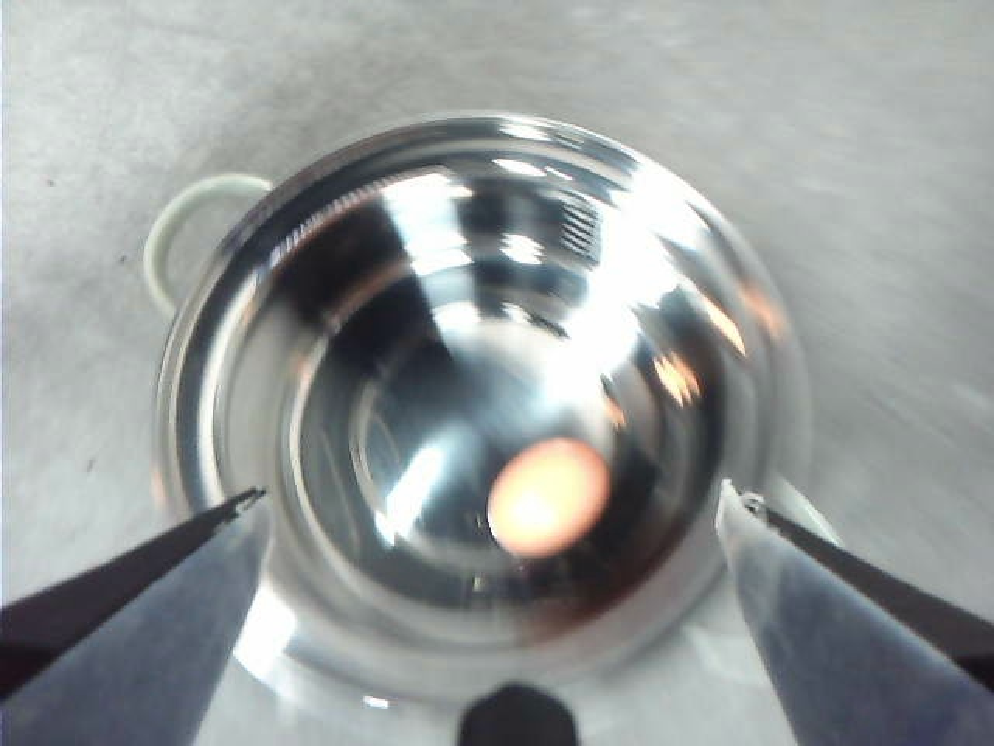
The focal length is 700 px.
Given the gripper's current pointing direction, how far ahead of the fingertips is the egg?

Roughly 17.8 cm.

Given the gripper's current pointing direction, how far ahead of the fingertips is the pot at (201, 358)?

Roughly 13.8 cm.

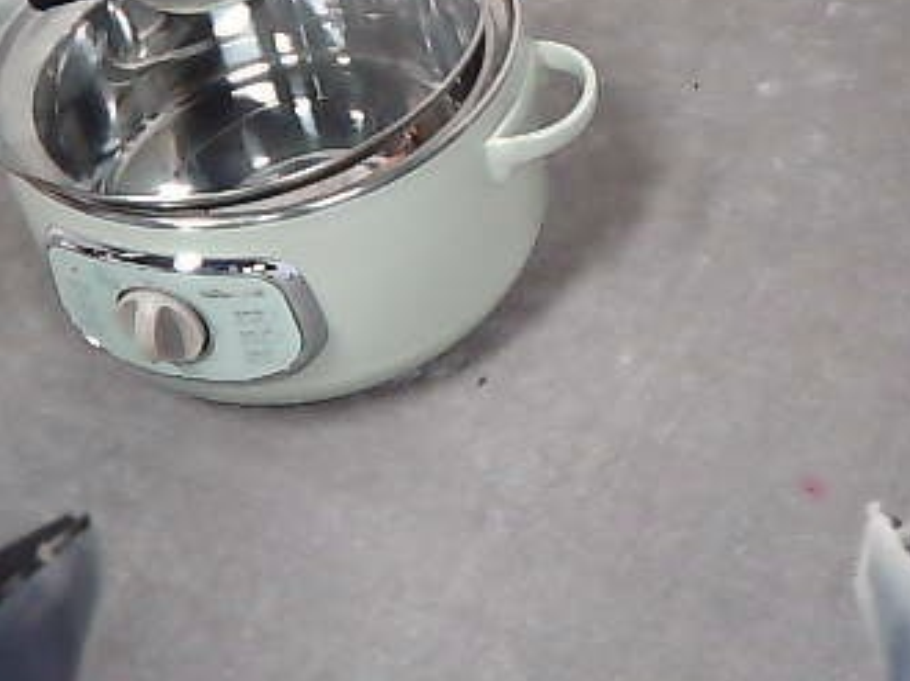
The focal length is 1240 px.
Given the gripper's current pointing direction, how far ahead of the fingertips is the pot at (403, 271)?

Roughly 37.1 cm.

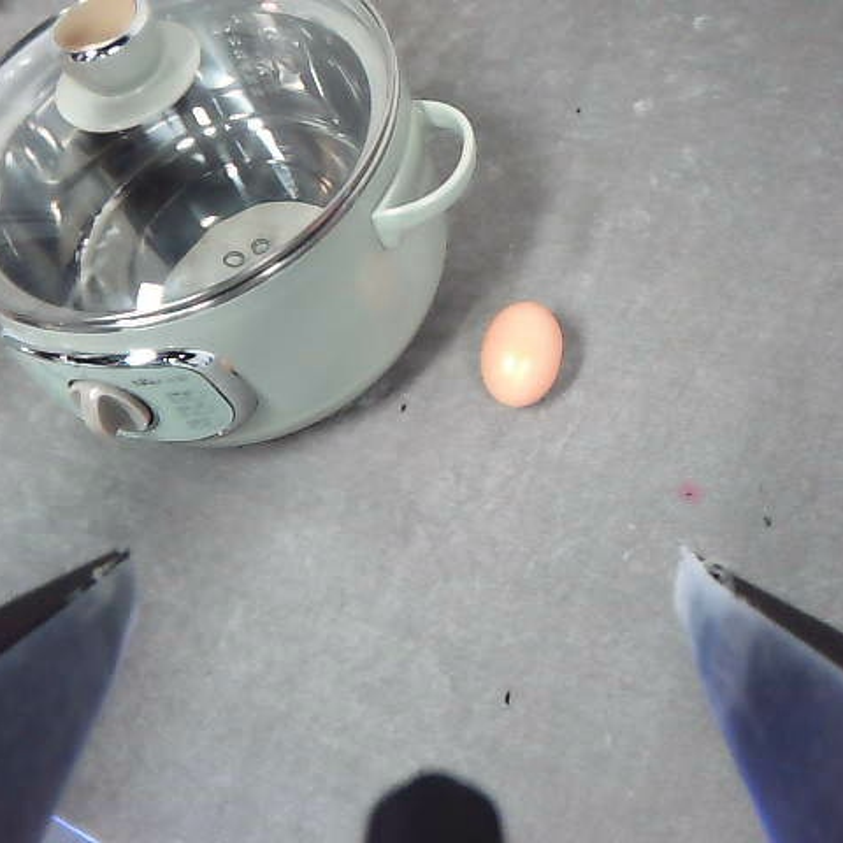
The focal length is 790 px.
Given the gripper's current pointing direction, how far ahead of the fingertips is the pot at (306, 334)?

Roughly 23.8 cm.

